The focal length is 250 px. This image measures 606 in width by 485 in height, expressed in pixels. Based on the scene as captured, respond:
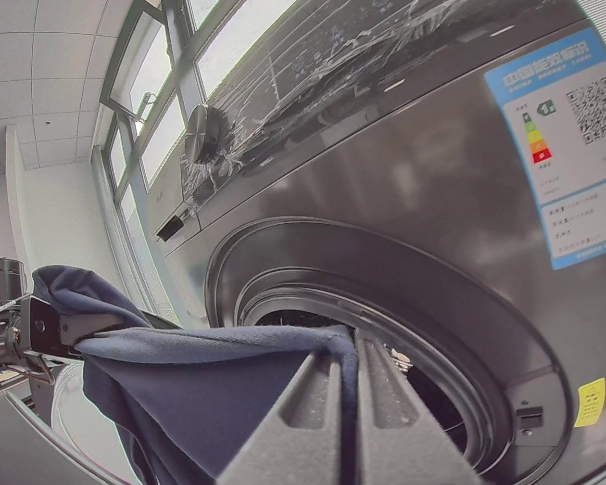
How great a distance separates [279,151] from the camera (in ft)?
0.58

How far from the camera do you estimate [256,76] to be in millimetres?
173

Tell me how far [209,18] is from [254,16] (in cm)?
42.5

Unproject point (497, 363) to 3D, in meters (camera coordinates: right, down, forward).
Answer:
(0.128, 0.090, 0.135)

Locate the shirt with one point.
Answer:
(208, 389)

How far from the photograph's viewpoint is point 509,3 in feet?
0.19

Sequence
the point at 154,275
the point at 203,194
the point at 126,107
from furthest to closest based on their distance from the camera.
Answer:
1. the point at 154,275
2. the point at 126,107
3. the point at 203,194

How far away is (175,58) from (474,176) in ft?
6.41

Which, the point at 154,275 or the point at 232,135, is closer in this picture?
the point at 232,135

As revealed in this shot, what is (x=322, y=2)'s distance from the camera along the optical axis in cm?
12.0

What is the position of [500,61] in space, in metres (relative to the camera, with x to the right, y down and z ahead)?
(0.093, -0.084, 0.075)

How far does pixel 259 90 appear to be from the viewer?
17.1cm

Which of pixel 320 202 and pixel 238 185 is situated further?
pixel 238 185

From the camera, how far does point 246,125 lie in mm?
187

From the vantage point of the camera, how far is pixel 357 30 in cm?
10.8

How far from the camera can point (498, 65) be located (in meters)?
0.08

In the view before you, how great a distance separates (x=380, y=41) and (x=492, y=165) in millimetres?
89

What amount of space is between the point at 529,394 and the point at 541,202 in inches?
5.67
